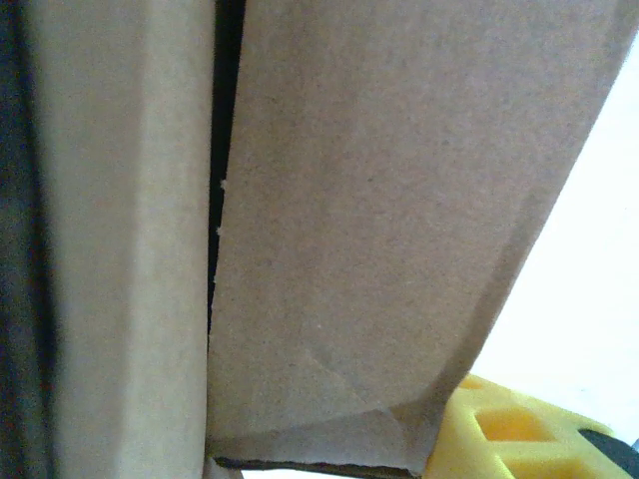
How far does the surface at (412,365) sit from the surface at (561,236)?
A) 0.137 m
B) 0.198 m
B
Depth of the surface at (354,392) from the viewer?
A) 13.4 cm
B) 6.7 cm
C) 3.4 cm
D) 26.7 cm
B
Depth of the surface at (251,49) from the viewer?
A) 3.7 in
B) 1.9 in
B
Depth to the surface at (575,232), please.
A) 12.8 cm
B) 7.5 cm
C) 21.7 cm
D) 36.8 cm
C
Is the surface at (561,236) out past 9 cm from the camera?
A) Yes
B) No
A
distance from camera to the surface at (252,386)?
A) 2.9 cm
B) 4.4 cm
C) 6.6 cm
C
